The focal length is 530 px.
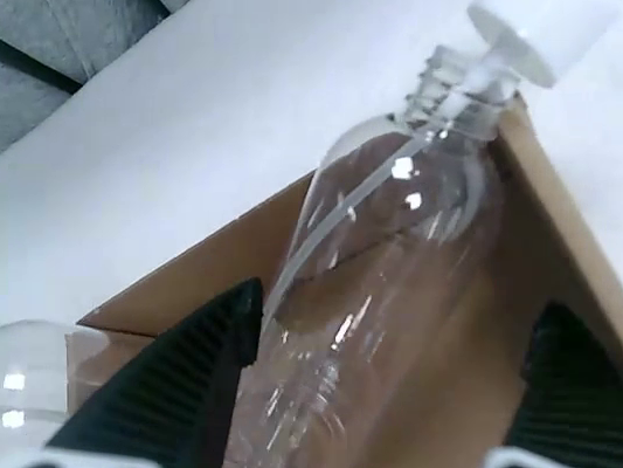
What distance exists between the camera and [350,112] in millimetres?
219

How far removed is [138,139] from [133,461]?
0.250 meters

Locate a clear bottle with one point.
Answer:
(382,227)

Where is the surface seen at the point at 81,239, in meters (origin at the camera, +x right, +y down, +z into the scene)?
(-0.131, 0.003, 0.298)

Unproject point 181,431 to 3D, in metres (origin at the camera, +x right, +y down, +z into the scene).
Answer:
(-0.022, 0.033, 0.088)

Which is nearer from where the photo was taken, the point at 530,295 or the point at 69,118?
the point at 530,295

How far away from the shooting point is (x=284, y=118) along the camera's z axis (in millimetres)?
239

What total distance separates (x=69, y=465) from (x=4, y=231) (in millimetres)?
325

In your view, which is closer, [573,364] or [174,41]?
[573,364]

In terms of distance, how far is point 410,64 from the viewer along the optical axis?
8.26 inches

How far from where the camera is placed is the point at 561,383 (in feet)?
0.327

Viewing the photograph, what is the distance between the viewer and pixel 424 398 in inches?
6.43

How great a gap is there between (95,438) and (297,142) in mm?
167

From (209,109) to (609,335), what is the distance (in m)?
0.216

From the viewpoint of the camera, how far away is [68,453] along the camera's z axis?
0.257 ft

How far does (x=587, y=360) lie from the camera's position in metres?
0.107

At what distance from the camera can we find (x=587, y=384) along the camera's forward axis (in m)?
0.100

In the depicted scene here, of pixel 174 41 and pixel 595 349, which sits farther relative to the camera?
pixel 174 41
